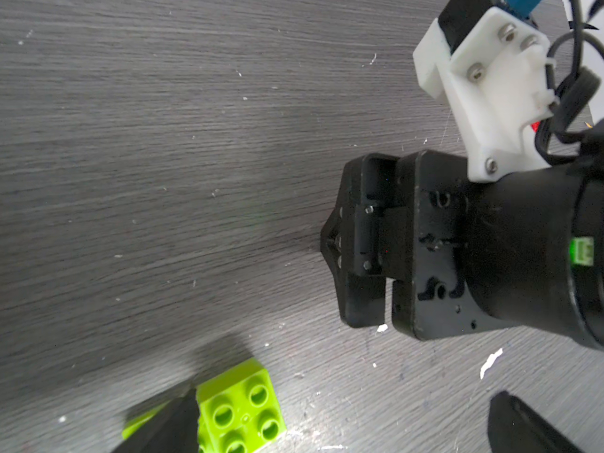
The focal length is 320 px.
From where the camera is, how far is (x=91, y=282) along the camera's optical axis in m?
0.16

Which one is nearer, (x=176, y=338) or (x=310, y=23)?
(x=176, y=338)

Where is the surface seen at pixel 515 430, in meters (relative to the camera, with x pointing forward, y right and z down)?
(0.074, 0.056, 0.050)

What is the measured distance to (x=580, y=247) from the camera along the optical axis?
75 mm

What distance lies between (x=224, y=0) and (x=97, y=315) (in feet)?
0.60

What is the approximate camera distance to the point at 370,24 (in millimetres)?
249

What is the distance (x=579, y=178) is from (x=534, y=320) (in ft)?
0.14

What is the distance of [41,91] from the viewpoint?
16.5 cm

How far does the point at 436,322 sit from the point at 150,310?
0.445ft

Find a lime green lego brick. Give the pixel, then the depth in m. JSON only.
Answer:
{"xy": [242, 417], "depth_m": 0.143}

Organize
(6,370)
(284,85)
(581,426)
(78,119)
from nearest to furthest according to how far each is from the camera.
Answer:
(6,370) → (78,119) → (284,85) → (581,426)

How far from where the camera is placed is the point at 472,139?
0.370 feet

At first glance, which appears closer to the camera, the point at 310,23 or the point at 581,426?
the point at 310,23

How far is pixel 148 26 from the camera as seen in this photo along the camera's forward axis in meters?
0.19

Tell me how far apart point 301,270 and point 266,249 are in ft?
0.08

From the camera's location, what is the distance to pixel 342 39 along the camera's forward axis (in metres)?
0.24

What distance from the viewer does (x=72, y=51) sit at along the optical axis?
17.3cm

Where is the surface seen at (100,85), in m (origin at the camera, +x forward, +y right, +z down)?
(0.174, -0.100, -0.066)
